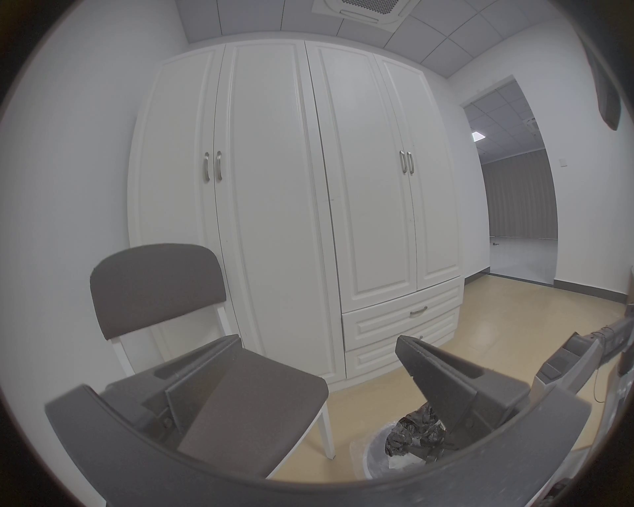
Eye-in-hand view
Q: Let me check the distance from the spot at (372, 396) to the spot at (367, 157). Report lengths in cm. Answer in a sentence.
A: I get 107.1 cm.
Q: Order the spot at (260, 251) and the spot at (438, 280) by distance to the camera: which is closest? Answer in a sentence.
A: The nearer one is the spot at (260, 251).
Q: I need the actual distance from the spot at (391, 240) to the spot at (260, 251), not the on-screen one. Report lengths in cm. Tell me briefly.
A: Roughly 52.4 cm.
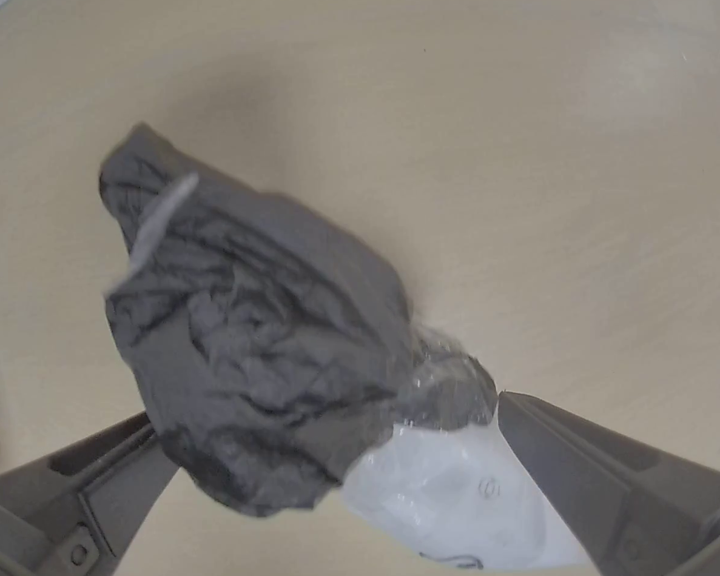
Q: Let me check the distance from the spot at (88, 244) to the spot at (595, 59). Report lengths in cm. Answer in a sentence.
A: I get 39.3 cm.
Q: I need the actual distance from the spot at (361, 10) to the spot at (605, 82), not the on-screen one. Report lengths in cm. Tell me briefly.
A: Roughly 19.2 cm.
